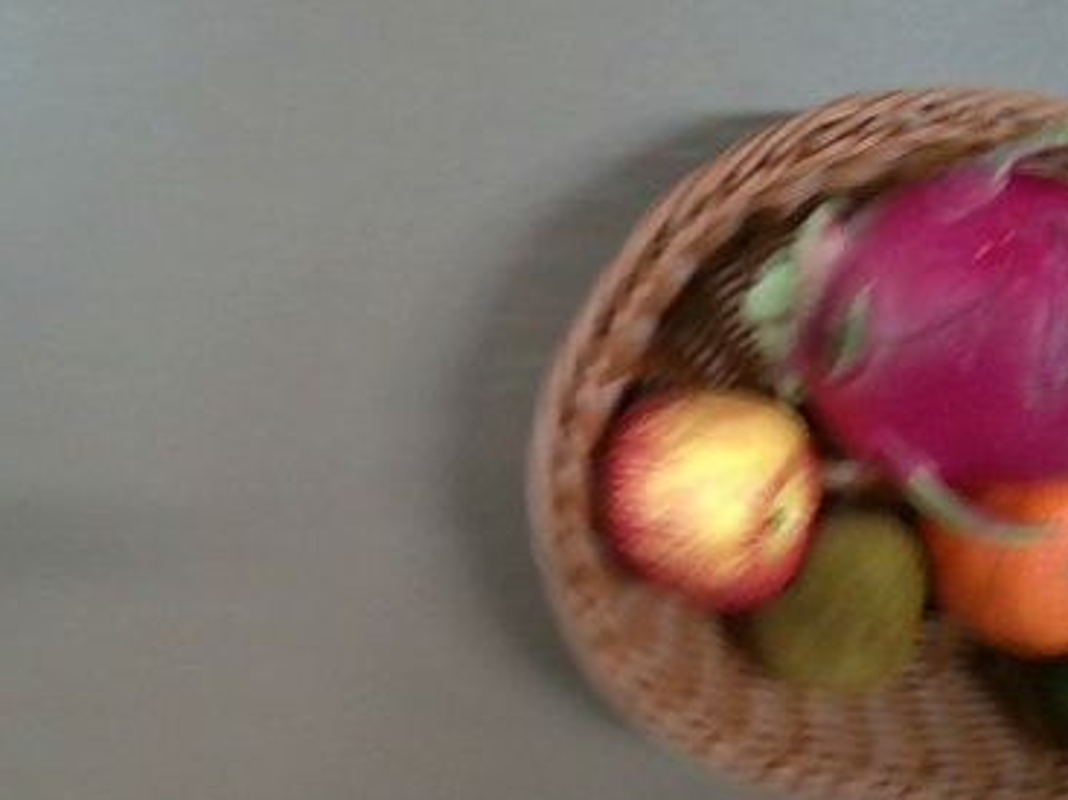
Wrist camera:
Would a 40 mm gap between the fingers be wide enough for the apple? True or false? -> False.
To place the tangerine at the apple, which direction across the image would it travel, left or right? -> Left.
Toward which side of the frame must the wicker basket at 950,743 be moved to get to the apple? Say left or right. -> Left.
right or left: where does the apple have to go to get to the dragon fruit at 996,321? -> Right.
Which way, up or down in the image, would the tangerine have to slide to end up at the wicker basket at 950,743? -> Down.
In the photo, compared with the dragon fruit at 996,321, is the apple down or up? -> Down.
